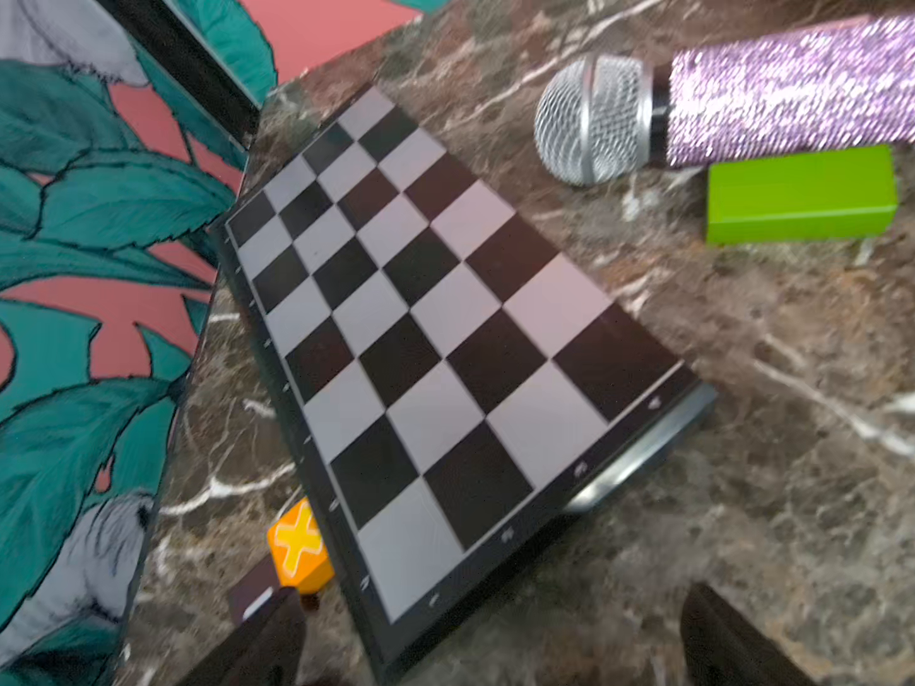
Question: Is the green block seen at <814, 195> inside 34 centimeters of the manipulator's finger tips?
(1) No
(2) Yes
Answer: 2

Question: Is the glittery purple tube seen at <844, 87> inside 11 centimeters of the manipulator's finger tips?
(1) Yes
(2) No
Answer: 2

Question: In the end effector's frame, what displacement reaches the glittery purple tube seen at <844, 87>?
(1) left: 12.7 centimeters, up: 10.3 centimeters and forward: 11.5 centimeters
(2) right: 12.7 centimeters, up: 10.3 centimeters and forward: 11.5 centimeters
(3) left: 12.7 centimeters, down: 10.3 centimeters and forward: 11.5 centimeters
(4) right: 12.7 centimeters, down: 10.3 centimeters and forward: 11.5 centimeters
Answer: 2

